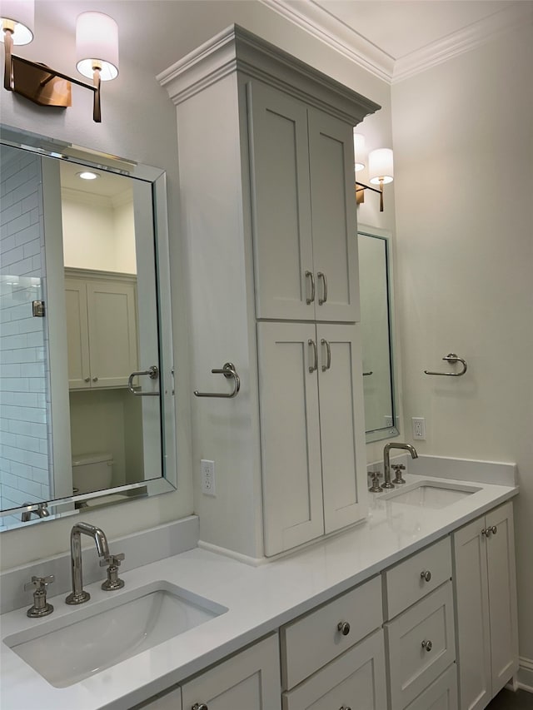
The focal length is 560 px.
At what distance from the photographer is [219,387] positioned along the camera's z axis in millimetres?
1767

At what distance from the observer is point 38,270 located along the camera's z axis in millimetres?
1505

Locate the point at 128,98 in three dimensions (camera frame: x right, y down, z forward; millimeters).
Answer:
(-432, -803, 1739)

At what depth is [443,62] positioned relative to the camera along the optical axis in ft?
8.75

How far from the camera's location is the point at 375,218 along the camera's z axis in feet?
8.98

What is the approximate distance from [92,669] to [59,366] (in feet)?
2.54

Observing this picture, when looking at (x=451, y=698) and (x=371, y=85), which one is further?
(x=371, y=85)

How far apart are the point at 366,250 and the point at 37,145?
5.31 ft

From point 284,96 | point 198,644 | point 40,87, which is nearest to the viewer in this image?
point 198,644

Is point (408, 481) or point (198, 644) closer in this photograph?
point (198, 644)

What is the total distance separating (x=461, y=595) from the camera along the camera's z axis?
80.9 inches

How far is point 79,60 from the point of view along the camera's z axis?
1.50 m

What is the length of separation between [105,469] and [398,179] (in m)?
2.08

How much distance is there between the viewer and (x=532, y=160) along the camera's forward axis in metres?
2.38

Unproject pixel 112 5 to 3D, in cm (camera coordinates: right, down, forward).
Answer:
(-47, -107, 170)

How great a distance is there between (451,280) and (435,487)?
0.99m

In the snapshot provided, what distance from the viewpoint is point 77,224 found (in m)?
1.58

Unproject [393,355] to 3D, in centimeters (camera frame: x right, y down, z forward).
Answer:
(64, 0, 280)

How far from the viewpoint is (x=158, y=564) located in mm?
1701

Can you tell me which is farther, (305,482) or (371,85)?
(371,85)

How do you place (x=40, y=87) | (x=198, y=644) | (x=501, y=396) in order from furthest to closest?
(x=501, y=396), (x=40, y=87), (x=198, y=644)

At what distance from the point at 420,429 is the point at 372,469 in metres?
0.37

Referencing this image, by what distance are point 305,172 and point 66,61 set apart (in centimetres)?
79
